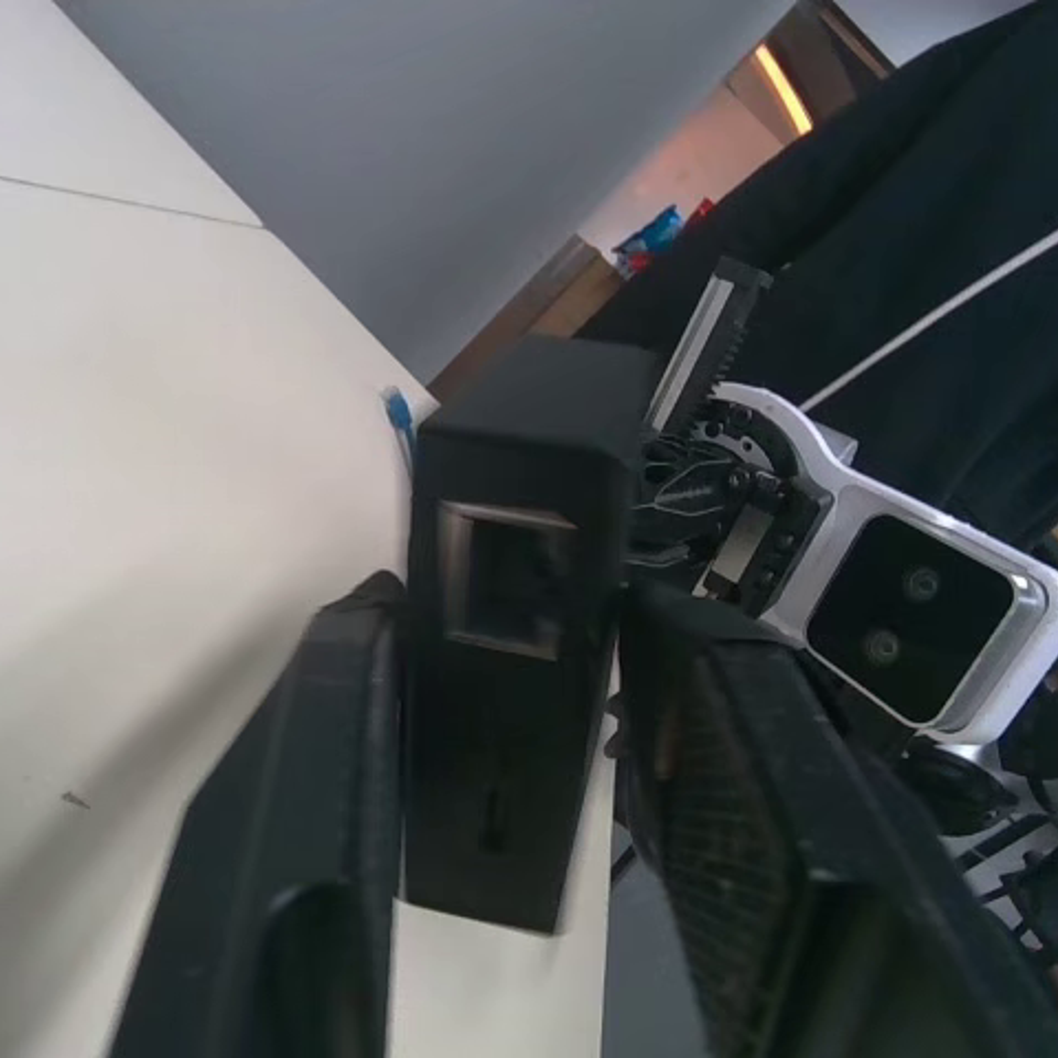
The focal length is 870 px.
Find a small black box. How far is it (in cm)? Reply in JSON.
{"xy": [523, 474], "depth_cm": 8.1}
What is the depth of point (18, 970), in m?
0.156
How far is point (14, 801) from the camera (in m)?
0.178
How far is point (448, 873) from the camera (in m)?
0.100
